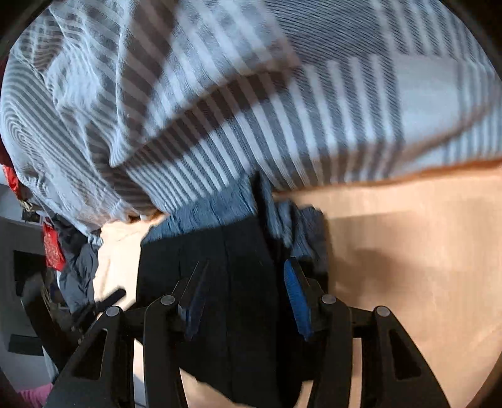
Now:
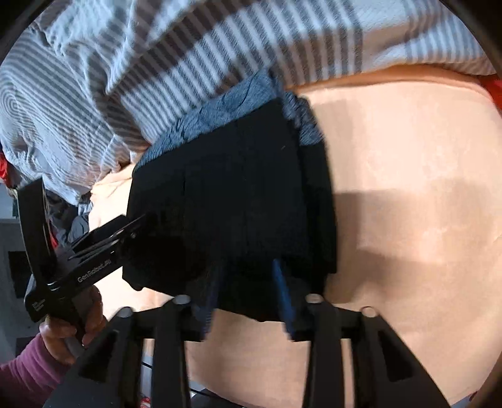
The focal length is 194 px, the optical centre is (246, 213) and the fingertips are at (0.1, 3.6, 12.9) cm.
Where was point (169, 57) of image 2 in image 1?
[173, 148]
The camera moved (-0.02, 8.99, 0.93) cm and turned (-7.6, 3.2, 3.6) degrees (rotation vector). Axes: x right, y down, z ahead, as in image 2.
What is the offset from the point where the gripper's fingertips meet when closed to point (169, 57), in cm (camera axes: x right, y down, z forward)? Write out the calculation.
Same point in image 1: (173, 148)
Lens distortion: too large to triangulate
Depth: about 14.6 cm
Right of the camera: about -8.3 cm
Down from the camera: about -16.9 cm
From the fingertips = (right, down, depth) - fingertips = (-8.3, -16.9, 14.6) - (0.1, 3.6, 12.9) = (-8.4, -20.5, 1.7) cm
Between the fingers? no
